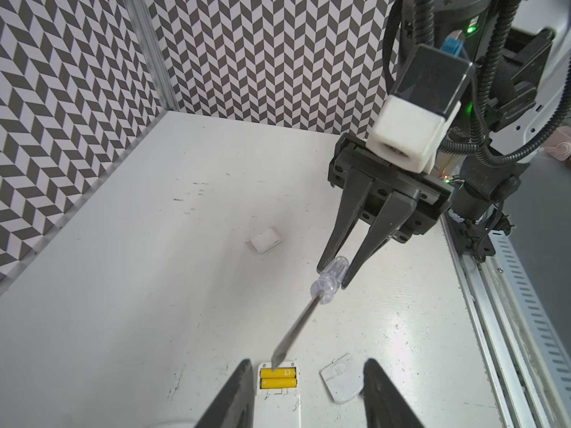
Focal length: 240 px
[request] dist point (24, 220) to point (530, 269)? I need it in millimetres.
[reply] Approx. 860mm.
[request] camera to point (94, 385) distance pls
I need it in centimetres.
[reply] Approx. 29.3cm.
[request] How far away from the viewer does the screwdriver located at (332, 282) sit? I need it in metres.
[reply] Approx. 0.174m.
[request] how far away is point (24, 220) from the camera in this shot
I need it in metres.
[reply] Approx. 0.412m.
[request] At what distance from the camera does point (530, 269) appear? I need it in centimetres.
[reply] Approx. 40.0cm.
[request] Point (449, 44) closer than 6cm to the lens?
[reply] No.
